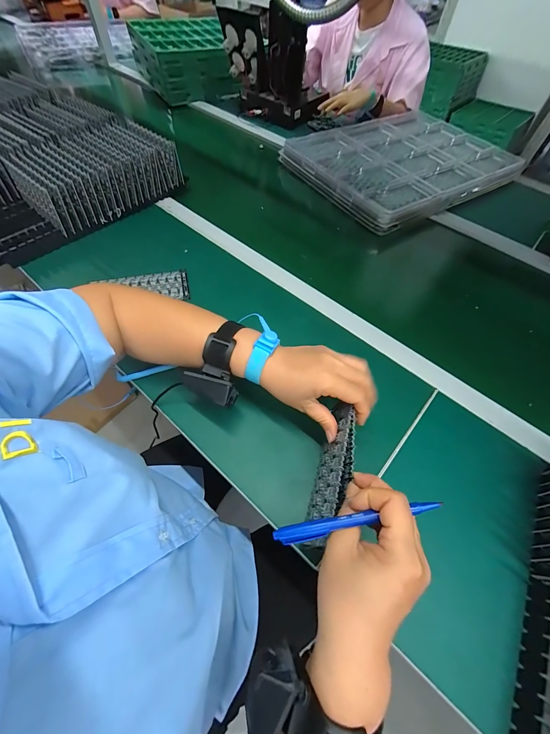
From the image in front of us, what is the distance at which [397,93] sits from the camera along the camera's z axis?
100.7 centimetres

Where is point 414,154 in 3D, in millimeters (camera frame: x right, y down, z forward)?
(385, -587, 814)

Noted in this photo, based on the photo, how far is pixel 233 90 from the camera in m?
1.01

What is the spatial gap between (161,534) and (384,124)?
118.6 centimetres

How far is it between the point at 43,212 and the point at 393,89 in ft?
3.83

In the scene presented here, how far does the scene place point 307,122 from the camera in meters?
0.95

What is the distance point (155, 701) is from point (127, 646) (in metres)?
0.03

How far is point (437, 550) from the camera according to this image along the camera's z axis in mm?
363

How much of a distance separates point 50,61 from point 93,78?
148mm

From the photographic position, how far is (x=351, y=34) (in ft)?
3.27

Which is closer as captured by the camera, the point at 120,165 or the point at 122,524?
the point at 122,524

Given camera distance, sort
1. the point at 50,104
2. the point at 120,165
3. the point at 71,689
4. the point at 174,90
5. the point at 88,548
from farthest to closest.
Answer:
1. the point at 174,90
2. the point at 50,104
3. the point at 120,165
4. the point at 88,548
5. the point at 71,689

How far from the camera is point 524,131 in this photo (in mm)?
1905

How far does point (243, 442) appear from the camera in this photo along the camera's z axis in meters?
0.40

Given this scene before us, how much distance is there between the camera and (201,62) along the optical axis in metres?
0.94

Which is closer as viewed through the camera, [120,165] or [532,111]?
[120,165]

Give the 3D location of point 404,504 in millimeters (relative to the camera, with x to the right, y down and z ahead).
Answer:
(101, 107, 230)

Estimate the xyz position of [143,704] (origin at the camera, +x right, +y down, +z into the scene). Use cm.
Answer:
(-7.4, 19.1, 16.7)

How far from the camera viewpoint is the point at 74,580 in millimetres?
180

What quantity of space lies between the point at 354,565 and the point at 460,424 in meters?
0.30

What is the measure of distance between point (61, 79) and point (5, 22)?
0.79 m

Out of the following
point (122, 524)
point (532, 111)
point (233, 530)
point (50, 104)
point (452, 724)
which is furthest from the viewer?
point (532, 111)

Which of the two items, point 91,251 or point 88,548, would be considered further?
point 91,251
